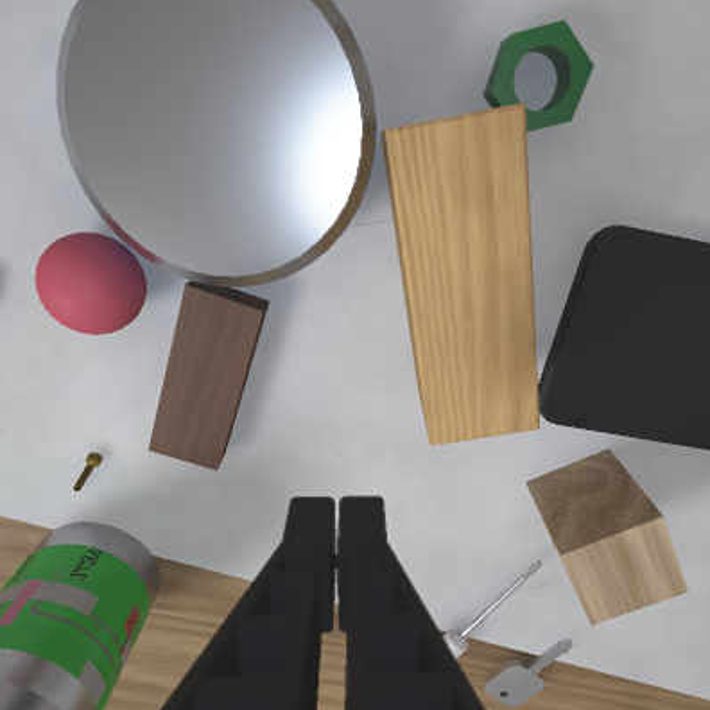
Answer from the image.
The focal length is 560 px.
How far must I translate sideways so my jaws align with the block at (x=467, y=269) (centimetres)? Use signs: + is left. -3.5
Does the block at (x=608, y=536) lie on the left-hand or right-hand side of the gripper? right
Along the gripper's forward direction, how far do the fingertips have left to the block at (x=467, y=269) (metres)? 0.048
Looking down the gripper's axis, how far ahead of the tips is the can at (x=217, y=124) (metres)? 0.059
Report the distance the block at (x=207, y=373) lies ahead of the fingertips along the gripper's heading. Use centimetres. 8.4
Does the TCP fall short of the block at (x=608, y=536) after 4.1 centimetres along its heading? yes
